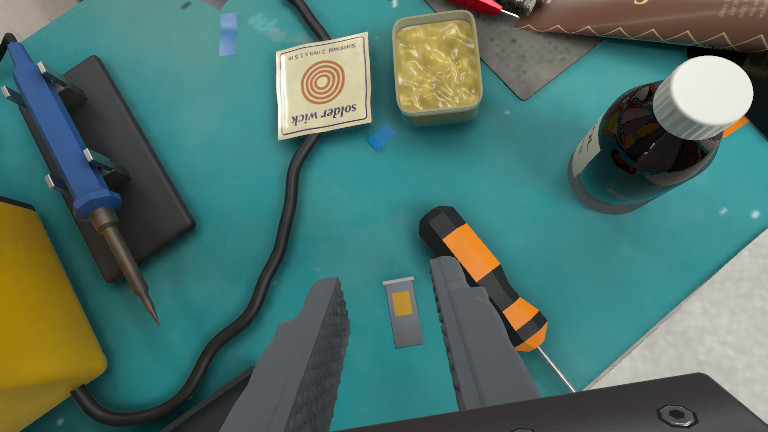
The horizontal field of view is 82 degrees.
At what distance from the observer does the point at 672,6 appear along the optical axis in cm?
23.2

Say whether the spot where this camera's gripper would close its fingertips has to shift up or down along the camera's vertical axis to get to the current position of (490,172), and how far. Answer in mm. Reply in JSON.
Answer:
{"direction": "up", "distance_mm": 56}

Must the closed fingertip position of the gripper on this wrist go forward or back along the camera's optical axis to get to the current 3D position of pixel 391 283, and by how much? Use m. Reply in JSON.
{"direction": "forward", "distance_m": 0.054}

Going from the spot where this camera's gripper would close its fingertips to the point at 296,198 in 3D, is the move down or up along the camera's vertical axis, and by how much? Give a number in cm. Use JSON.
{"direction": "up", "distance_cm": 4.2}

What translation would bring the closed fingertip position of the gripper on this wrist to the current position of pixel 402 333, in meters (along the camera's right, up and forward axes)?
(0.007, -0.029, 0.049)

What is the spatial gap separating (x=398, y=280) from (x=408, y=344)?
33 millimetres

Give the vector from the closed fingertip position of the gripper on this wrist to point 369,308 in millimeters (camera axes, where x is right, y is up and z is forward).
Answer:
(-10, -17, 54)

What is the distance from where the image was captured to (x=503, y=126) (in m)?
0.25

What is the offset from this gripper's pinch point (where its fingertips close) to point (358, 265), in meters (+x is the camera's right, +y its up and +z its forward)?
(-0.016, 0.005, 0.060)

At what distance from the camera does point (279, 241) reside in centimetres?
24.4

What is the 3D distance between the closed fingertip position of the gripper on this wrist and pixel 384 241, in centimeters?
6.4

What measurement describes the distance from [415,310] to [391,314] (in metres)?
0.01

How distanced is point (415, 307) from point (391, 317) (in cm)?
1.4

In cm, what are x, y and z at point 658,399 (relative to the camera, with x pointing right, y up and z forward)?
(3.9, -2.6, 6.4)

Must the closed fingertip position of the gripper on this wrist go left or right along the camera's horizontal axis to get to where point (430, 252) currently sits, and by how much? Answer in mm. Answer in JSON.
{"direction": "right", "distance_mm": 23}

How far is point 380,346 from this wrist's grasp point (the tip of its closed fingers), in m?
0.06

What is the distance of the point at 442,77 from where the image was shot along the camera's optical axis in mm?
245

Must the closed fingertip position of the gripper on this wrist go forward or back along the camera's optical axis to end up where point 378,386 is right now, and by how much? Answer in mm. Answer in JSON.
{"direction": "forward", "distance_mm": 45}

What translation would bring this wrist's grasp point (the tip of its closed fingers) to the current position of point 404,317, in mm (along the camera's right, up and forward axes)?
(9, -21, 50)

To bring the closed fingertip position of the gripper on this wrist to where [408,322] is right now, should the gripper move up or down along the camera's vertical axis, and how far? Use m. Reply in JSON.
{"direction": "down", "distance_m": 0.023}
